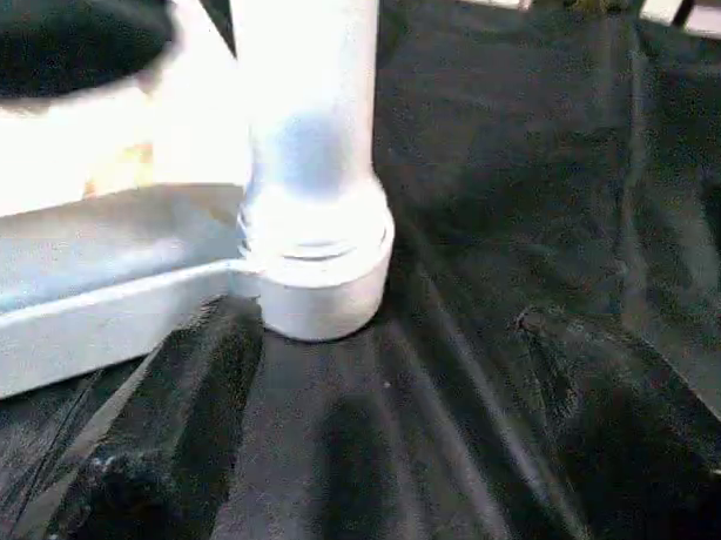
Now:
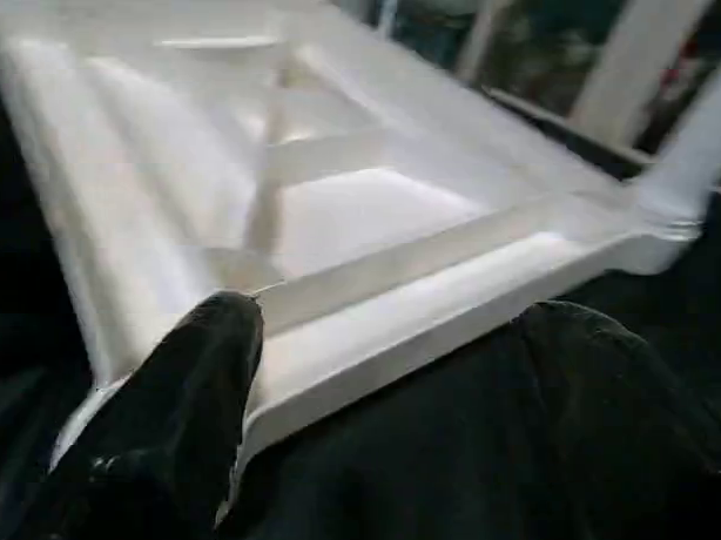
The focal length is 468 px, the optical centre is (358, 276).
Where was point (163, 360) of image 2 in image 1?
on the gripper
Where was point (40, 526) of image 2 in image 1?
on the gripper
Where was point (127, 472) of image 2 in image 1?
on the gripper
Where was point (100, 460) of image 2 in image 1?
on the gripper
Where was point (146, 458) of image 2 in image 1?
on the gripper
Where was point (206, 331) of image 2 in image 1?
on the gripper
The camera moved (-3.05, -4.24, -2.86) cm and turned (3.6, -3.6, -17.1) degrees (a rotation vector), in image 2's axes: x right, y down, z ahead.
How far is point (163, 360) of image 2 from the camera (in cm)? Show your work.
Match in image 1: it moves with the camera, so can't triangulate
Estimated depth ≈ 7.0 cm
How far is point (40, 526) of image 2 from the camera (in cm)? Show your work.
Match in image 1: it moves with the camera, so can't triangulate
Estimated depth ≈ 4.8 cm
